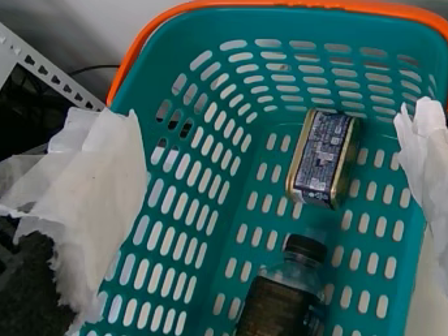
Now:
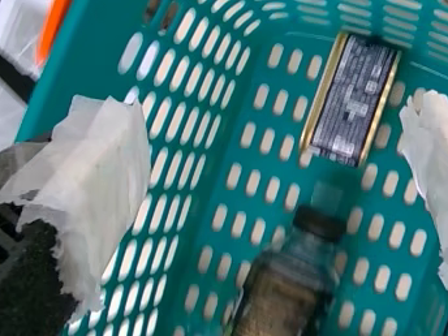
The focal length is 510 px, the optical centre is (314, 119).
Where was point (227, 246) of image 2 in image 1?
[236, 291]
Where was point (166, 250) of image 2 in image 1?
[186, 285]
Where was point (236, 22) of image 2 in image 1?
[239, 110]
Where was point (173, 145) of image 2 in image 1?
[192, 191]
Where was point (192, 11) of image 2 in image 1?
[205, 94]
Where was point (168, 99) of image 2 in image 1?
[188, 154]
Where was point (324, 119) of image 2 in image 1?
[303, 167]
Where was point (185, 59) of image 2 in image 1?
[201, 128]
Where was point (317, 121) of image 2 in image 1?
[297, 170]
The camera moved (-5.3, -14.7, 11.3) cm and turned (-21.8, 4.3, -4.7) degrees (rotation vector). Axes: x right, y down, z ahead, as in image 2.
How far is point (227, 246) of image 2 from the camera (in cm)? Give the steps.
Same point in image 1: (236, 291)
Lens distortion: small
Corrected for the turn = (236, 291) rotated by (21.8, -4.3, 4.7) degrees = (195, 84)
Parallax in y = 84 − 246 = -162 px
Pixels from centre = 84 − 119 = -35 px
Depth = (focal length × move down − pixels from centre × move ahead) ÷ parallax = (510 × (-14.7) − (-35) × 11.3) ÷ (-162) = (-7497 − (-395.5)) ÷ (-162) = -7101.5 ÷ (-162) = 43.8 cm
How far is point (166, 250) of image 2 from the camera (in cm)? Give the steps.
Same point in image 1: (186, 285)
Lens distortion: small
Corrected for the turn = (186, 285) rotated by (21.8, -4.3, 4.7) degrees = (146, 75)
Parallax in y = 75 − 250 = -175 px
Pixels from centre = 75 − 119 = -44 px
Depth = (focal length × move down − pixels from centre × move ahead) ÷ parallax = (510 × (-14.7) − (-44) × 11.3) ÷ (-175) = (-7497 − (-497.2)) ÷ (-175) = -6999.8 ÷ (-175) = 40.0 cm
